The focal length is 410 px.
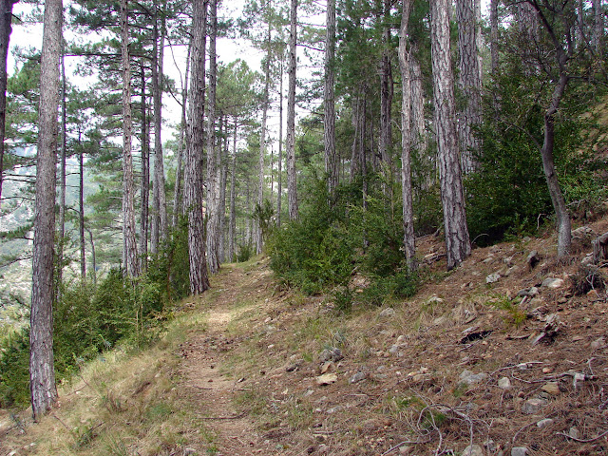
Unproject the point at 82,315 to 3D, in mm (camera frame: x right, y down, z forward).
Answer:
(-4609, 1826, 8555)

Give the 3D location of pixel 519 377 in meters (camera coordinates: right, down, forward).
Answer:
(1.49, 1.04, 2.85)

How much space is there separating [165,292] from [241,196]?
36.3 metres

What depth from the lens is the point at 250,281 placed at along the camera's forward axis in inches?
494

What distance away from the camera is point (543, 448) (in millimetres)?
2117

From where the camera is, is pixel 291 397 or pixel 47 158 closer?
pixel 291 397

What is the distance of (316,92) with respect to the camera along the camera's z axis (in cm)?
2198

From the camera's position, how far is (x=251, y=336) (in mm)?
6699

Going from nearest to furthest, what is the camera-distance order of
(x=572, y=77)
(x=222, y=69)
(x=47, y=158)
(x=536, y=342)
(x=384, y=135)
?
(x=536, y=342), (x=572, y=77), (x=47, y=158), (x=384, y=135), (x=222, y=69)

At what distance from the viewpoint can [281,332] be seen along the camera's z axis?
635 centimetres

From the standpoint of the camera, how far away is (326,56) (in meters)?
14.6

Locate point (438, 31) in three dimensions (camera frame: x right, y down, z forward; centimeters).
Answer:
(225, -329, 690)

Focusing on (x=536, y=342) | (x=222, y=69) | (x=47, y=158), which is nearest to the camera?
(x=536, y=342)

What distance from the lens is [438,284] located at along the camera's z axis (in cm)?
599

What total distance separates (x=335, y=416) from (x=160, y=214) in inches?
681

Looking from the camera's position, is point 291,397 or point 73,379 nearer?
point 291,397

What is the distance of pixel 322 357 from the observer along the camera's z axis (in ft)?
15.3

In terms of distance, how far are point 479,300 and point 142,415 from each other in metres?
3.86

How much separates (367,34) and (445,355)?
10598 mm

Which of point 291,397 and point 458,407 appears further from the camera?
point 291,397

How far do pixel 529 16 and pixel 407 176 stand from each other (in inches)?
333

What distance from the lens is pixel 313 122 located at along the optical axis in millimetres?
23047

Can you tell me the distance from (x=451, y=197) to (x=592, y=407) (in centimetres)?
470
